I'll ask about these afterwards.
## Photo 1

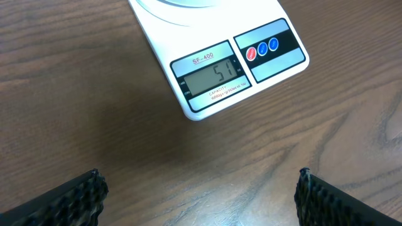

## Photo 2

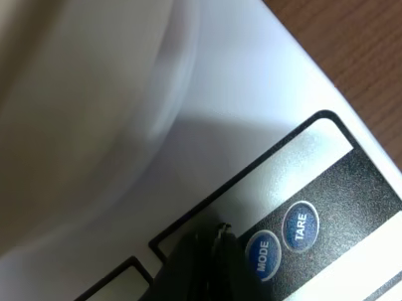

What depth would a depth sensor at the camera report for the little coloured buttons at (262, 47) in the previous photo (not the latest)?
0.215 metres.

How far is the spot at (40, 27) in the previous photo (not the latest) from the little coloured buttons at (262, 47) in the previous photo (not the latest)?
0.237 metres.

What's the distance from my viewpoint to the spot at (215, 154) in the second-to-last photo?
0.200 metres.

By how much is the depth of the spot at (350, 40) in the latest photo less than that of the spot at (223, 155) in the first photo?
0.085 metres.

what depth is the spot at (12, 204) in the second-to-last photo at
0.171 metres.

